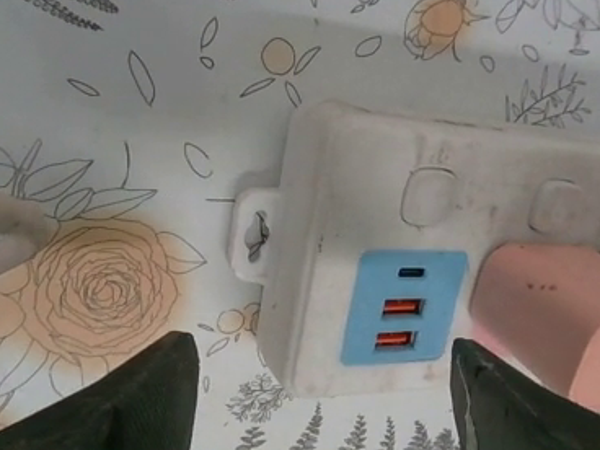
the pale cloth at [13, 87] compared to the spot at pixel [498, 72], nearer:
the pale cloth at [13, 87]
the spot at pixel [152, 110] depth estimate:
16.1 cm
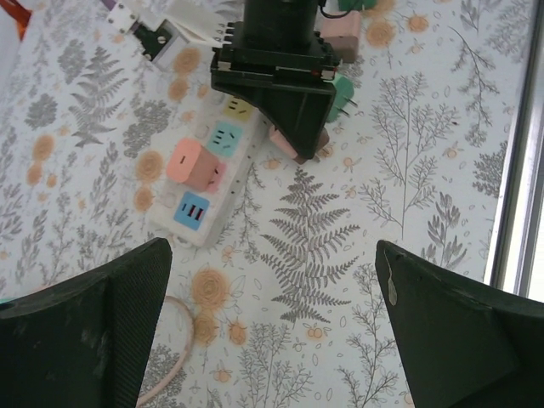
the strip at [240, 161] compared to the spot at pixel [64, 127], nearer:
the strip at [240, 161]
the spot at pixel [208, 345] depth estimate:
35.2 cm
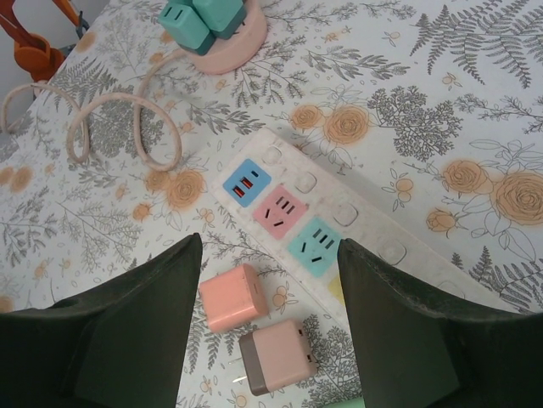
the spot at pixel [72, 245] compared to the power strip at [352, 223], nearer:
the power strip at [352, 223]
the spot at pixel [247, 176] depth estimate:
28.6 cm
